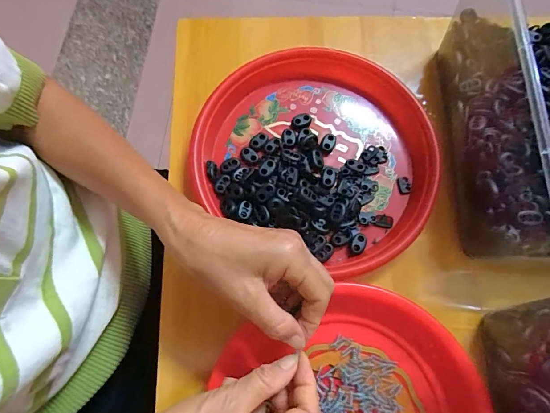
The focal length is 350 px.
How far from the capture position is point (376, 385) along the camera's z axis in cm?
30.4

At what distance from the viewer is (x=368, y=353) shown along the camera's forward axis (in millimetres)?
314

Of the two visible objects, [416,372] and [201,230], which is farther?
[416,372]

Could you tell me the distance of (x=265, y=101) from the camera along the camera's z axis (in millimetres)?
386

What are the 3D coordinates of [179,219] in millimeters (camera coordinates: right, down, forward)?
(-70, 9, 256)

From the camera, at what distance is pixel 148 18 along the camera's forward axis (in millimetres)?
1039

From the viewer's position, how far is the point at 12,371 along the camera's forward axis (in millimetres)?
229

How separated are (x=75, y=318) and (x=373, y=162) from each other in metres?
0.308

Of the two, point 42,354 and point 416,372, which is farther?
point 416,372

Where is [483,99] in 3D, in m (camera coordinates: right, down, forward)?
(0.202, -0.103, 0.338)

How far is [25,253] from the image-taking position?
0.248m

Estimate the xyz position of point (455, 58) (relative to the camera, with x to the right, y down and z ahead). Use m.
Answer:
(0.188, -0.154, 0.363)

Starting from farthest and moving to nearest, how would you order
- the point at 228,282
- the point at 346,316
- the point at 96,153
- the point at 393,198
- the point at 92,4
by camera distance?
the point at 92,4 → the point at 393,198 → the point at 346,316 → the point at 96,153 → the point at 228,282

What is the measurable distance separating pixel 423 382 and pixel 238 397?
6.86 inches

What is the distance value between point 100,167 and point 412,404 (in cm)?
33.3

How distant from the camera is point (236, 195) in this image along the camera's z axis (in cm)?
33.8

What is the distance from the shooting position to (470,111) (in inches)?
13.05

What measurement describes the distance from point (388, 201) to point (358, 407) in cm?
19.1

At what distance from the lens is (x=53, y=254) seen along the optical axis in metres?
0.292

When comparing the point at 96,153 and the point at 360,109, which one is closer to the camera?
the point at 96,153

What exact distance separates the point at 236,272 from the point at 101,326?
6.55 inches

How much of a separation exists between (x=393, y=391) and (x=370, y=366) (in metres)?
0.027

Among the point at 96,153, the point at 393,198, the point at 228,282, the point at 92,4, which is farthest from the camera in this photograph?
the point at 92,4
